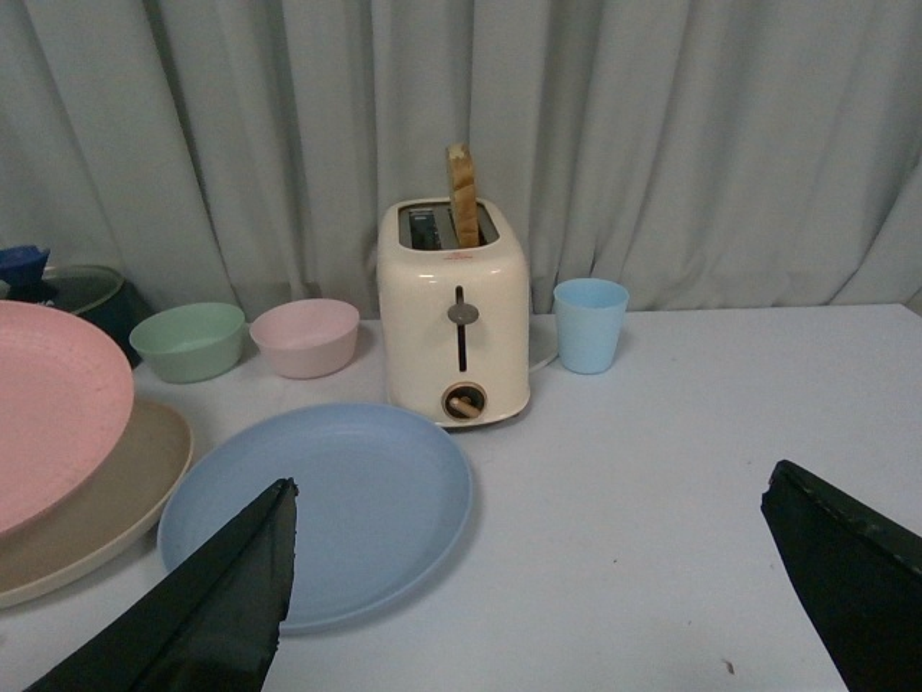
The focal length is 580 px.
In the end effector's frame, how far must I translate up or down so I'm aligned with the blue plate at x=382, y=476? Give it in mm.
261 mm down
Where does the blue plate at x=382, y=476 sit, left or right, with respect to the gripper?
left
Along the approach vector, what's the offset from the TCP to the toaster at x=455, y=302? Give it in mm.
343 mm
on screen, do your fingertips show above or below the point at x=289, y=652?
above
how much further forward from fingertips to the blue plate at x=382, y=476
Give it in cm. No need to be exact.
29 cm
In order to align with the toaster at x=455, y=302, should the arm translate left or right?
left
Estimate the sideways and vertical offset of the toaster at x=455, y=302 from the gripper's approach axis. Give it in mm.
14 mm left, then 125 mm down
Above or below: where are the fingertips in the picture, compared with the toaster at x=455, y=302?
below
